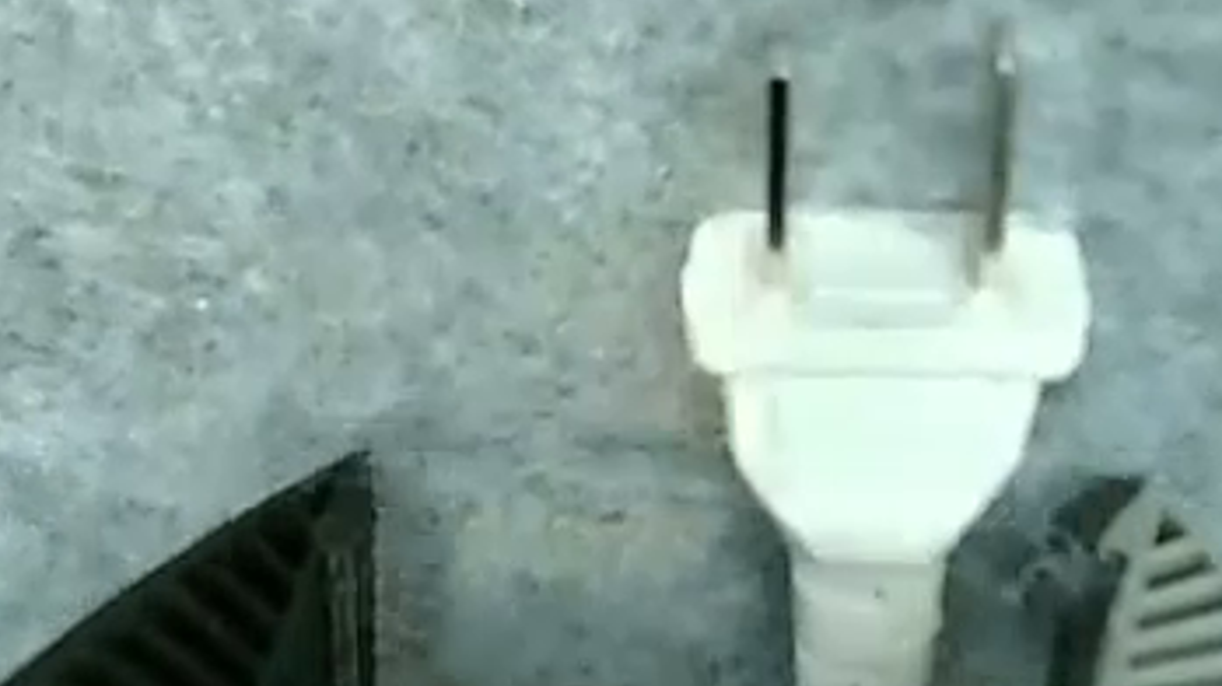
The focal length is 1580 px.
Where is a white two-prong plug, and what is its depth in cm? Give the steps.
Location: (880, 344)
Edges: (730, 439), (1088, 330)
Size in pixels = √((1088 - 730)² + (439 - 330)²) = 374 px
True size ≈ 2.3 cm
Depth = focal length · true size / size in pixels = 1580 · 2.3 / 374 = 9.7 cm
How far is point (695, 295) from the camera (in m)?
0.106
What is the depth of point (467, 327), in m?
0.115
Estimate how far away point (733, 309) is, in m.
0.103
